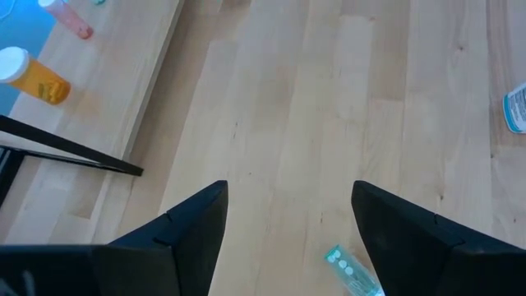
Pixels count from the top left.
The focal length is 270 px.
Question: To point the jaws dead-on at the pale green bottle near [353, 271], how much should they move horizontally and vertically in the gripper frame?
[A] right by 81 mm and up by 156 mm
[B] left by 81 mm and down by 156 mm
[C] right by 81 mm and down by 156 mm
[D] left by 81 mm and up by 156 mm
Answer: C

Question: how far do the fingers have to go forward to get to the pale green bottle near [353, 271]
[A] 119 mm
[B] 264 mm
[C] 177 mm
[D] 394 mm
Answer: A

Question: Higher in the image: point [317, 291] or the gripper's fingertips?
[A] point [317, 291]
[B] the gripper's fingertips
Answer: B

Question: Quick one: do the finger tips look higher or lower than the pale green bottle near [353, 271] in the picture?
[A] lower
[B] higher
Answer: B

